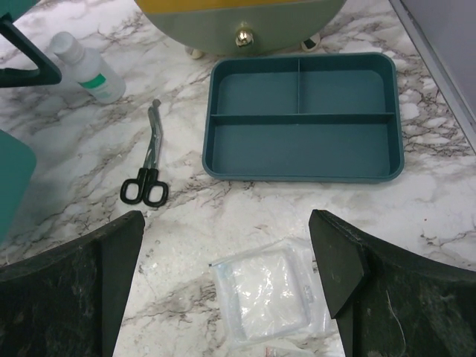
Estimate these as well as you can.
The approach-axis offset between the TCP and the teal tray at (x=291, y=118) is 7.6 in.
For alignment with the white plastic bottle, the direction of travel is left.
To line up with the teal tray at (x=291, y=118), the gripper must shift right.
